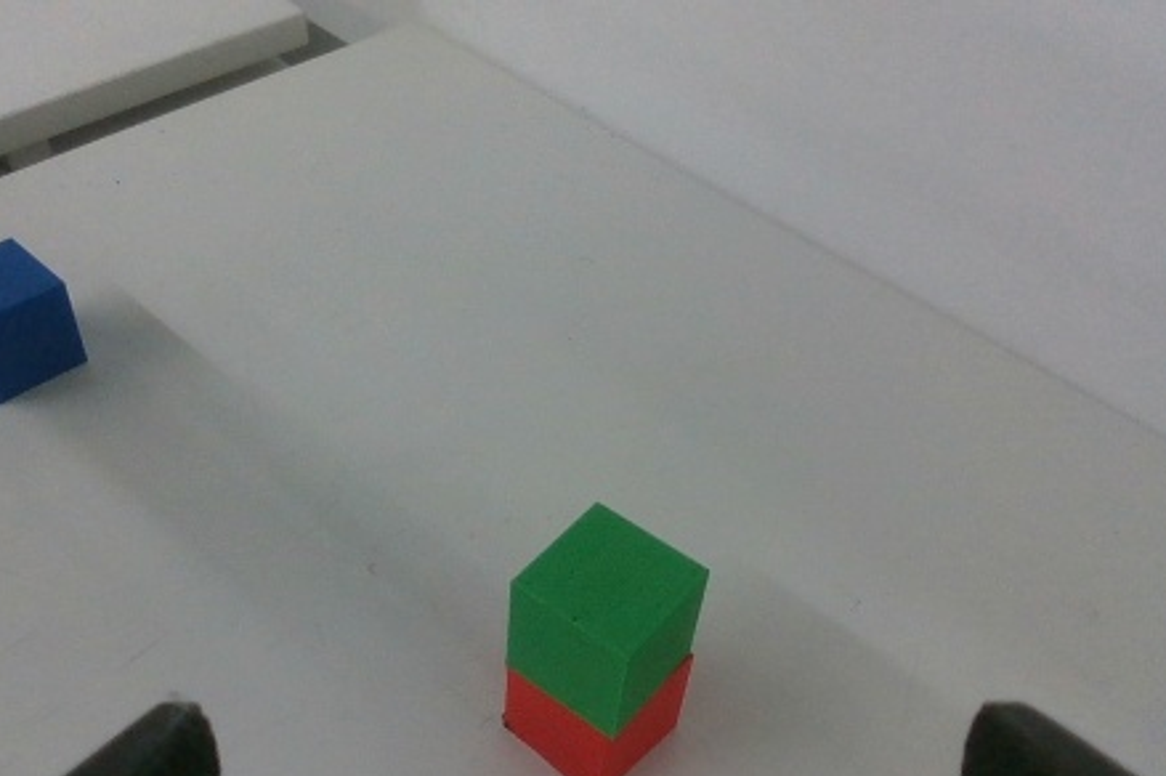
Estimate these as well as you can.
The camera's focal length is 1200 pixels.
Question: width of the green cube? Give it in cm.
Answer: 7 centimeters

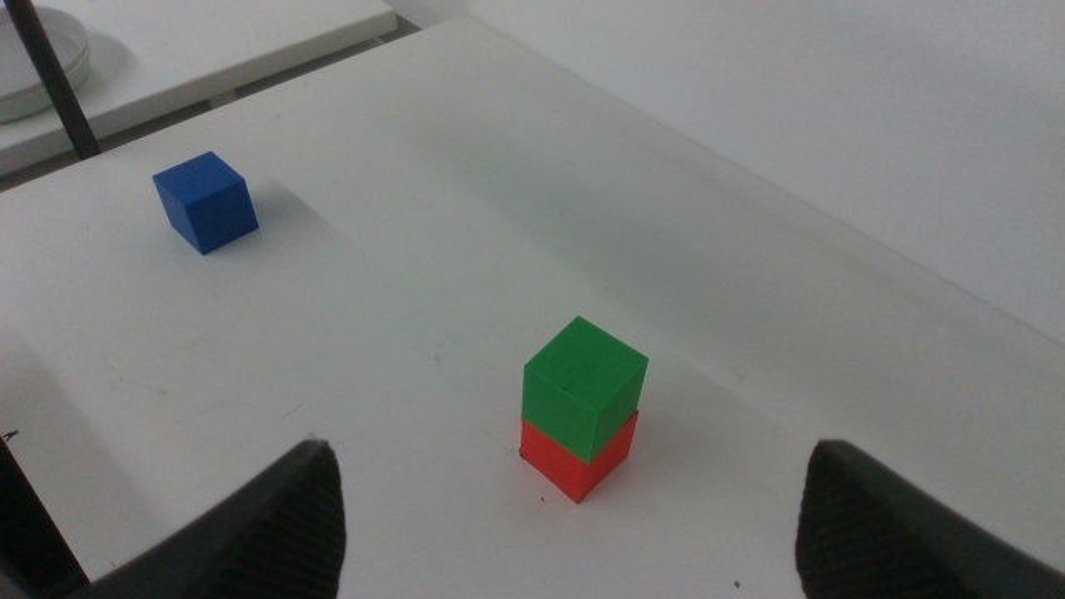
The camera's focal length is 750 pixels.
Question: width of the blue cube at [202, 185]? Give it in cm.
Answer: 7 centimeters

